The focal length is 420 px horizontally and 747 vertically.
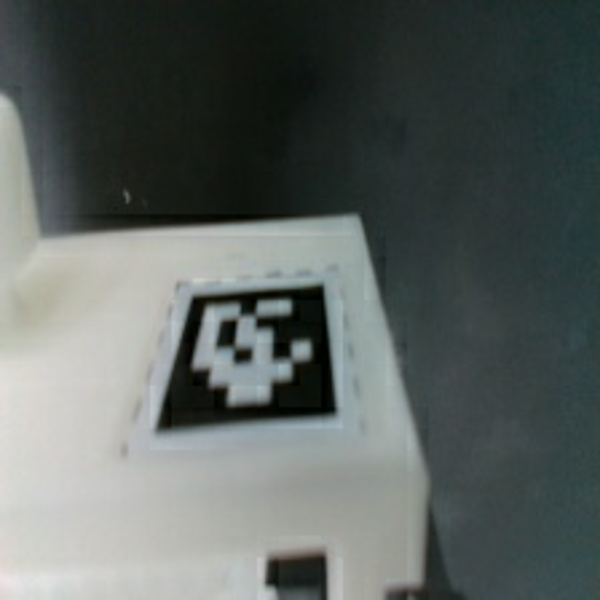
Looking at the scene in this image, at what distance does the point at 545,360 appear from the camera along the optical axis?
144mm

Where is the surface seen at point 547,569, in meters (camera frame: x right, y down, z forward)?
(0.096, 0.060, 0.166)

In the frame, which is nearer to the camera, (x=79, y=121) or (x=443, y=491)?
(x=79, y=121)

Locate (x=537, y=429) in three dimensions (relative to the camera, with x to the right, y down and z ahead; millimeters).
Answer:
(82, 27, 150)

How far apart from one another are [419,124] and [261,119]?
4.6 cm

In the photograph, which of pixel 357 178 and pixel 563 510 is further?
pixel 563 510

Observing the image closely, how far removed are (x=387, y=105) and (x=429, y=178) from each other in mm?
19

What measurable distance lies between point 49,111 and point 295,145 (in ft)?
0.229

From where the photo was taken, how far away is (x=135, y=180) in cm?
12.6

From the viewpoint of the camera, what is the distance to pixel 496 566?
165mm

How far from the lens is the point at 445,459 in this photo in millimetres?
153

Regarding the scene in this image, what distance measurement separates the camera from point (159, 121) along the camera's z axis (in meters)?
0.122

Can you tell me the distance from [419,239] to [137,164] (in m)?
0.086

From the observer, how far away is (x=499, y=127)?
12.5cm

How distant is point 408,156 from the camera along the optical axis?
0.126m

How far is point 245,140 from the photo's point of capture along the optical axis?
124 mm

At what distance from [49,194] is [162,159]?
3.4cm

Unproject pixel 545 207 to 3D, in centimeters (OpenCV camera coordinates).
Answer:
(7.4, -1.5, 13.1)

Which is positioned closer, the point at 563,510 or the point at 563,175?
the point at 563,175

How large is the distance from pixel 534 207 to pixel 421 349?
42mm

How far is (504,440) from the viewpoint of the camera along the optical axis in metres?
0.151
